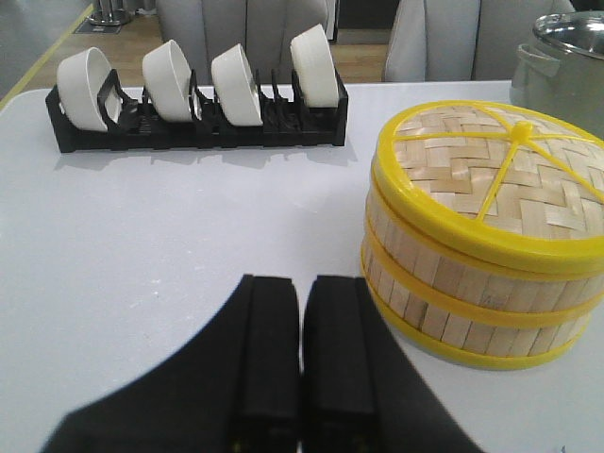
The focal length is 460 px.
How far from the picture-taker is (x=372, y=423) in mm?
71

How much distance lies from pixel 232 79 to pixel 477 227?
40.9cm

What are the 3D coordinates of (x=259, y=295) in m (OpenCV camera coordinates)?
(-0.010, 0.020, 0.101)

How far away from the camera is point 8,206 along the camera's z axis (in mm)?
548

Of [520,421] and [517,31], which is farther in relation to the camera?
[517,31]

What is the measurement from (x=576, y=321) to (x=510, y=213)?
119mm

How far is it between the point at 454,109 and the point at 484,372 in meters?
0.236

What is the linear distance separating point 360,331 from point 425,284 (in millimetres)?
295

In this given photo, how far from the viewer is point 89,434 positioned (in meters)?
0.060

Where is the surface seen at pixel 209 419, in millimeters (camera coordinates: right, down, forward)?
(-13, 30, 65)

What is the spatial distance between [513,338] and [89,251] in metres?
0.415

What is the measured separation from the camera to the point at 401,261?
382 millimetres

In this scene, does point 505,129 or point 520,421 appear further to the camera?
point 505,129

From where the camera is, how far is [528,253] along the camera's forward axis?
12.21 inches

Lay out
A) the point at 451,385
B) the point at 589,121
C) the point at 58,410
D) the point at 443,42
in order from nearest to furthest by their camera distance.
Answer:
the point at 58,410, the point at 451,385, the point at 589,121, the point at 443,42

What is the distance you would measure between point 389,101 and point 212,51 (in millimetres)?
620

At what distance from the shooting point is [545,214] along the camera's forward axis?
330mm

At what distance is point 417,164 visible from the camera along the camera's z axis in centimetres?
37.2

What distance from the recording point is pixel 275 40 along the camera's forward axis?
1.356 meters

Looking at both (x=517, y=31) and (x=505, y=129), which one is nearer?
(x=505, y=129)

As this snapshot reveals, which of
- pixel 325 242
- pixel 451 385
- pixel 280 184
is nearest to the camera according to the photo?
pixel 451 385

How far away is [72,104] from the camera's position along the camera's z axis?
0.609 metres

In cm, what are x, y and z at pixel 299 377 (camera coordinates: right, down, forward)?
(-0.1, 3.0, 8.0)
